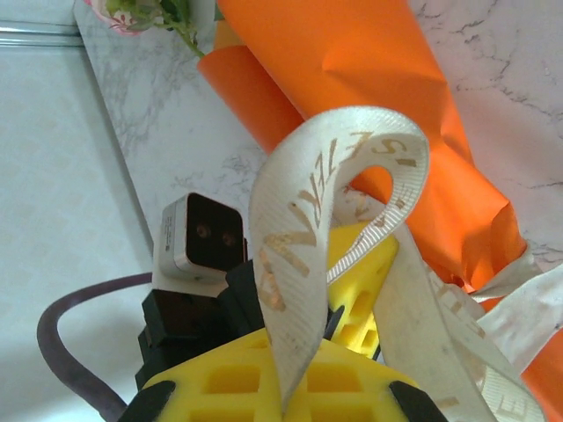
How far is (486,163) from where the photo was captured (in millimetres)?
194

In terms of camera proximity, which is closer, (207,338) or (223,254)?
(207,338)

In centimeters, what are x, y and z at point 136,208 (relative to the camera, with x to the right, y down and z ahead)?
(-28.0, -1.0, 67.0)

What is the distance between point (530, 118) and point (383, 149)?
0.14 m

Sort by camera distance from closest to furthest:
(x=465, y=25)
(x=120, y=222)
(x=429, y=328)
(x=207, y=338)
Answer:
(x=429, y=328) → (x=207, y=338) → (x=465, y=25) → (x=120, y=222)

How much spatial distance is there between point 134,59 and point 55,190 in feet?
0.92

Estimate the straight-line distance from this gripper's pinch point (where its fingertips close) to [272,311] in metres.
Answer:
0.03

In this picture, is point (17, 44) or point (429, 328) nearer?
point (429, 328)

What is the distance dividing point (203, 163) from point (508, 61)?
0.32m

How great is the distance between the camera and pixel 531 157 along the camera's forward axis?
0.584ft

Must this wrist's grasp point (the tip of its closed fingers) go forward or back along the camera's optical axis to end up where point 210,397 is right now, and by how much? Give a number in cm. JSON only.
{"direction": "back", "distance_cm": 3.4}

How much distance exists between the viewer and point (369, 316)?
0.405ft

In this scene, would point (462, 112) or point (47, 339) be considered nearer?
point (47, 339)

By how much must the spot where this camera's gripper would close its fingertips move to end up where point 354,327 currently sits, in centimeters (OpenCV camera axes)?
(2.5, 0.3, 2.6)

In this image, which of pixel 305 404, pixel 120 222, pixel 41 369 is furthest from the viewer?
pixel 120 222

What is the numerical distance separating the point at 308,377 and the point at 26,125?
0.68 meters

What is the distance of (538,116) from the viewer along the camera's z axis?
0.17m

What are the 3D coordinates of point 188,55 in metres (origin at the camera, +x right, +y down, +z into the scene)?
(-0.099, -0.169, 0.367)

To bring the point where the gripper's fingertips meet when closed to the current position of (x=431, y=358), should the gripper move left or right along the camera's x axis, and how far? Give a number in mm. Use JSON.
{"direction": "right", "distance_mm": 47}

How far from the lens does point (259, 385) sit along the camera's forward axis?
6.3cm

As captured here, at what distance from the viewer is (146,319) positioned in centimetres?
13.7

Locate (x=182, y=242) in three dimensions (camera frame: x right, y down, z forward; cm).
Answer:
(-4.9, 1.4, 17.2)

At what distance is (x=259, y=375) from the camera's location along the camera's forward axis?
0.07 metres

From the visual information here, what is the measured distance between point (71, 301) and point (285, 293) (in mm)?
162

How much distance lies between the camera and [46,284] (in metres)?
0.56

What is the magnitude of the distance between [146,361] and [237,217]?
9.9 cm

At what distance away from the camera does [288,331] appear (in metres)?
0.06
